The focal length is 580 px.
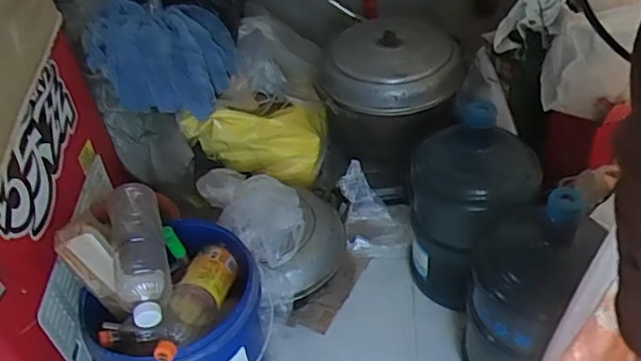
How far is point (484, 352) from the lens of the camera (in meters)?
1.069

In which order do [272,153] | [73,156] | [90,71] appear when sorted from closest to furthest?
[73,156] → [90,71] → [272,153]

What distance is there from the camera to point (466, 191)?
1.084 meters

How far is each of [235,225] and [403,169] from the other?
0.462m

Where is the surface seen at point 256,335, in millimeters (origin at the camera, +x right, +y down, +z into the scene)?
(-116, 281, 1059)

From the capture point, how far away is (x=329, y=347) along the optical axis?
1285 mm

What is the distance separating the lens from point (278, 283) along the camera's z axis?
1239mm

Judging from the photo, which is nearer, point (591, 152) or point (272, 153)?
point (591, 152)

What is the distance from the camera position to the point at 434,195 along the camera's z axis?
110.7cm

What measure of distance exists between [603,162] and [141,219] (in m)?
0.920

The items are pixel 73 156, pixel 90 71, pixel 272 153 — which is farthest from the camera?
pixel 272 153

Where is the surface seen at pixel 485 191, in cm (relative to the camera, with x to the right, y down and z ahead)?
(31.6, 2.2, 111.8)

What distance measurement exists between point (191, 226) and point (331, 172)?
58.2 centimetres

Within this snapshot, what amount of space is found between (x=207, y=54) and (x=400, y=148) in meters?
0.509

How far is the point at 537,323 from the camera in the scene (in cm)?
90.0

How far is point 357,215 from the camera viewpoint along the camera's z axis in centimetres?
149.3

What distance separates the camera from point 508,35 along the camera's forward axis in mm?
1283

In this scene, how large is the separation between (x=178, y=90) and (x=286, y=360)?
643mm

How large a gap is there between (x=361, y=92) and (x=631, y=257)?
3.287 feet

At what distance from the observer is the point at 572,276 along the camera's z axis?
0.897 metres

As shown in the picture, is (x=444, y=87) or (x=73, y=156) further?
(x=444, y=87)

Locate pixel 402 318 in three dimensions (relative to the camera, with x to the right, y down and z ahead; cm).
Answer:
(18.7, 31.2, 133.0)

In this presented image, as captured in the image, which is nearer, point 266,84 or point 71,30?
point 71,30
